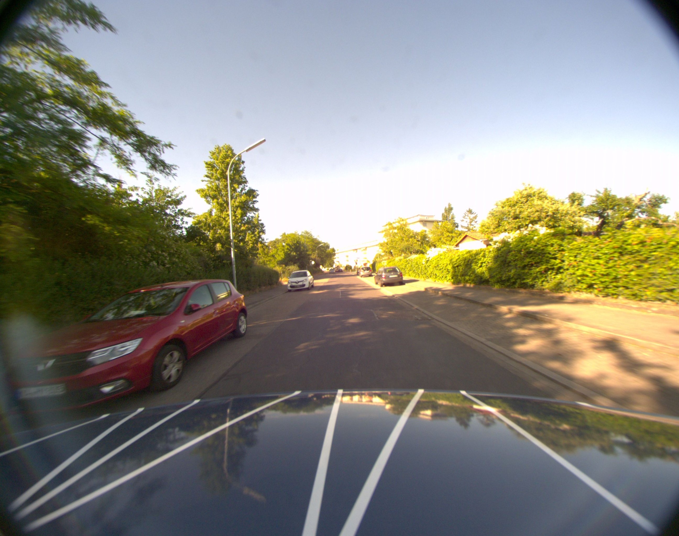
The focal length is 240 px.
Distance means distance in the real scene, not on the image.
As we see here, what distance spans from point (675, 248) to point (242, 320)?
9.52 m

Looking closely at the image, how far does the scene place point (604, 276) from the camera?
6.02 meters

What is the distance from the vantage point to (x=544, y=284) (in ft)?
26.3

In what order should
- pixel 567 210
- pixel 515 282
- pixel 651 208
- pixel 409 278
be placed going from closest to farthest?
pixel 515 282
pixel 567 210
pixel 651 208
pixel 409 278

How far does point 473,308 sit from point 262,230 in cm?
3054

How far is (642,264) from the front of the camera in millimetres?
5375

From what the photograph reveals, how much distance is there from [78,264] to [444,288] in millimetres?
14774

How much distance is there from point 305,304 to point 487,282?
858 cm

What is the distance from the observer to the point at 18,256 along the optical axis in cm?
416

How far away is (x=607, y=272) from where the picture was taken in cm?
592

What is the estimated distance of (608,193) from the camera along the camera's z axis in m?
11.5

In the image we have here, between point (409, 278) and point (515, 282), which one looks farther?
point (409, 278)

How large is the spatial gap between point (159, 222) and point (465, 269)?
14.4 m

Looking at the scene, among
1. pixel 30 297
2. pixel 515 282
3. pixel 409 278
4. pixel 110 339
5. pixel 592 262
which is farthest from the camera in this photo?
pixel 409 278

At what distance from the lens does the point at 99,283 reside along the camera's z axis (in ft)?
20.7

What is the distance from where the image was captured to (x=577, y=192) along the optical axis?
12.1 m

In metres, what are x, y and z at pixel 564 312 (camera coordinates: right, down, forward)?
(5.85, 1.08, 6.23)

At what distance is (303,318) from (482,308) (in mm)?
6051

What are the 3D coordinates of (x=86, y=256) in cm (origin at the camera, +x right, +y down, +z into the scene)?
(-846, -49, 794)

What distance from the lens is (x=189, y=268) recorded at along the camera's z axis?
427 inches

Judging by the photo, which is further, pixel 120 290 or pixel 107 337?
pixel 120 290

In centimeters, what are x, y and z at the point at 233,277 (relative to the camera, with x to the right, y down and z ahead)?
(-623, 39, 1377)
